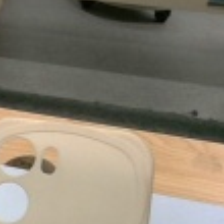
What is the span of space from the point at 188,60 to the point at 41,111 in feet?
2.211

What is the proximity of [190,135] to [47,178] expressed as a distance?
1.280 meters

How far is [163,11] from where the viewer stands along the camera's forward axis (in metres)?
2.041

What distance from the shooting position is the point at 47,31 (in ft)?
6.210

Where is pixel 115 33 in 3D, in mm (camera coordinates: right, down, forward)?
(6, -336, 1944)

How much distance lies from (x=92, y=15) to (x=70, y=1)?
179 millimetres

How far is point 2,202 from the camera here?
0.701ft

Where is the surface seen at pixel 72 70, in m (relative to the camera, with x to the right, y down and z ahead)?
(-0.152, -0.156, 1.669)

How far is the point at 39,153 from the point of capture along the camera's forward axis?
0.202 m

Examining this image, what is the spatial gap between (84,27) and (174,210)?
1.698m

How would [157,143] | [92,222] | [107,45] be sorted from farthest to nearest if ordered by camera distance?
1. [107,45]
2. [157,143]
3. [92,222]

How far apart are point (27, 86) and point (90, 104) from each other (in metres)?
0.237

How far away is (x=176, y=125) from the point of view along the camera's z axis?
1489 mm

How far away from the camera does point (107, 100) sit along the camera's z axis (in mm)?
1546

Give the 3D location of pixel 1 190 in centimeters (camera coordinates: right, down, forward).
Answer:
(-5.5, 4.0, 21.7)

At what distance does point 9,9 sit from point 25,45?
362 millimetres

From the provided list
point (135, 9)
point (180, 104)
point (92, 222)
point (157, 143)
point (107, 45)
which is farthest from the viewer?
point (135, 9)

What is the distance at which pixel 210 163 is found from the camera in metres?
0.398

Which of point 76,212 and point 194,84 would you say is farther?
point 194,84

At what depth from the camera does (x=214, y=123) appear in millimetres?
1523

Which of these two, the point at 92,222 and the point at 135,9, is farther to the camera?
the point at 135,9

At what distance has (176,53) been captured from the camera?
186.0cm

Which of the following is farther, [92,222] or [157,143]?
[157,143]
